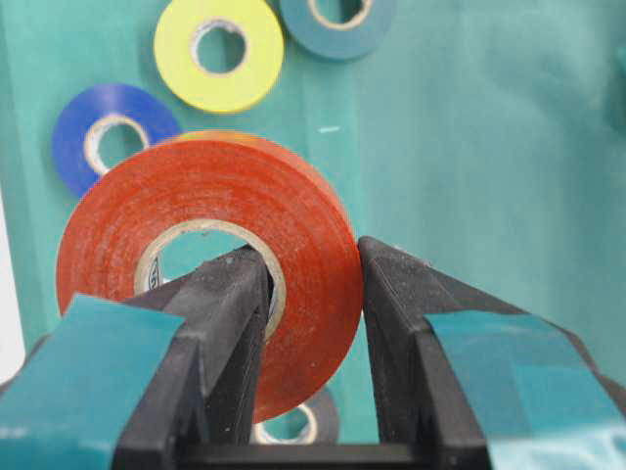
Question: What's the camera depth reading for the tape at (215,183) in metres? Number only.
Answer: 0.138

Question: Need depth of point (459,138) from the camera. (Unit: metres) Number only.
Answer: 0.411

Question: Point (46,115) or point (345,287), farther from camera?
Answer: point (46,115)

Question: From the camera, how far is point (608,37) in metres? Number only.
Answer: 0.416

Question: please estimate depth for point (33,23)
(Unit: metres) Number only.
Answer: 0.383

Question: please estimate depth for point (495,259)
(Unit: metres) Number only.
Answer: 0.418

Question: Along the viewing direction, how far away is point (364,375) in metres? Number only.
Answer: 0.409

